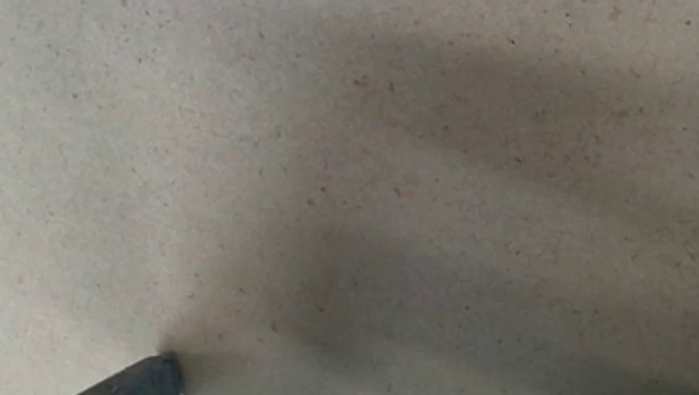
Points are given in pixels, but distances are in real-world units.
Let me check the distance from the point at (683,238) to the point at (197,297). That's roughly 8.4 cm.
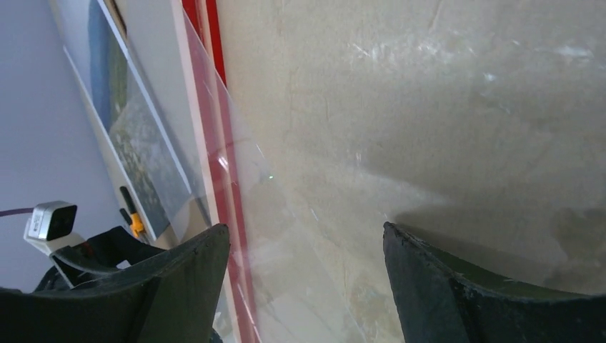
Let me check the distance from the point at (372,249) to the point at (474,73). That's roughly 9.9 cm.
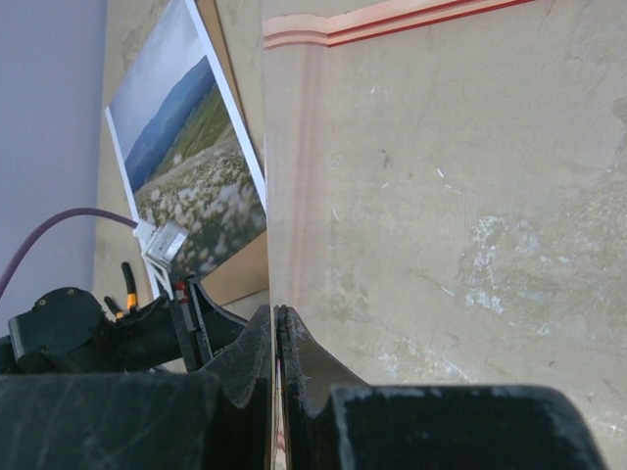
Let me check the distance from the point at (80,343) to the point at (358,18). That's roughly 37.9 cm.
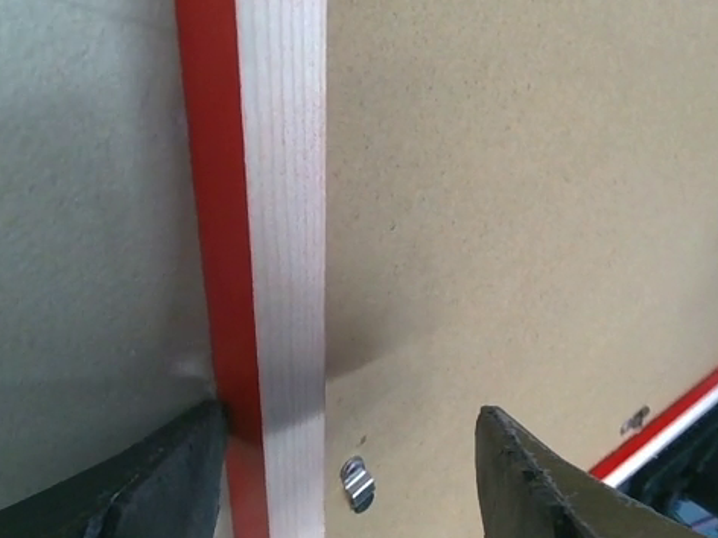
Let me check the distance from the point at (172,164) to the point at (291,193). That's roughly 2.1 cm.
